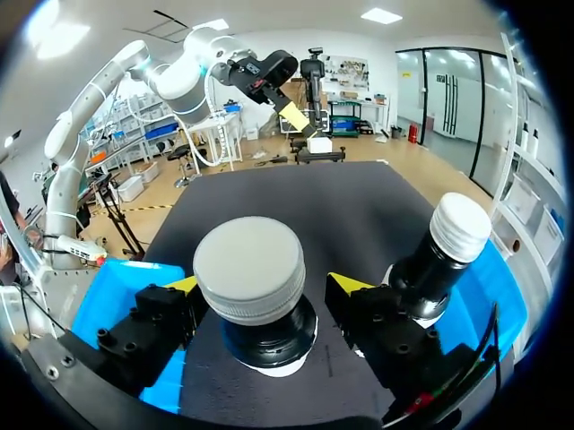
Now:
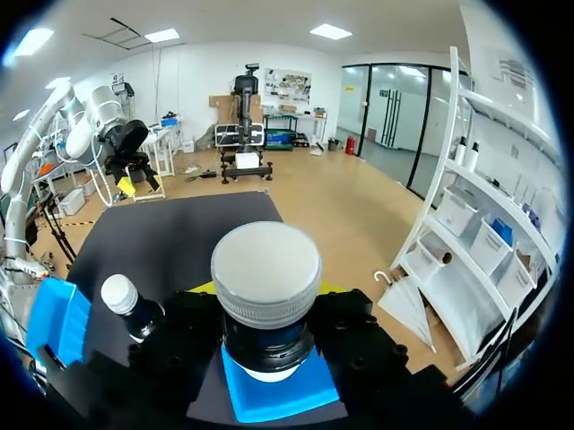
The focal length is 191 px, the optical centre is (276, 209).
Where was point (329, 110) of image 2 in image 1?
[389, 97]
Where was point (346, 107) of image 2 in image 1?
[405, 94]
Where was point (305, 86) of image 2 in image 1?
[363, 72]
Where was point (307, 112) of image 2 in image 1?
[368, 99]
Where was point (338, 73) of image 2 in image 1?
[393, 59]
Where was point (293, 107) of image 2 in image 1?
[354, 94]
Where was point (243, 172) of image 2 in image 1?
[316, 156]
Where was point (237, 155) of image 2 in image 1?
[309, 139]
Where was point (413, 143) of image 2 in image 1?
[474, 131]
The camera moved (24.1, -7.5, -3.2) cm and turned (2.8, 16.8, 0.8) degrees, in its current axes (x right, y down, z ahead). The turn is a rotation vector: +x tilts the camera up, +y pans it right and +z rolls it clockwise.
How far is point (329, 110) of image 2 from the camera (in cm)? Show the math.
Same point in image 1: (389, 97)
Lens distortion: too large to triangulate
Depth by eye ≈ 418.0 cm
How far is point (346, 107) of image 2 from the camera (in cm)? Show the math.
Same point in image 1: (405, 94)
Lens distortion: too large to triangulate
Depth by eye ≈ 392.8 cm
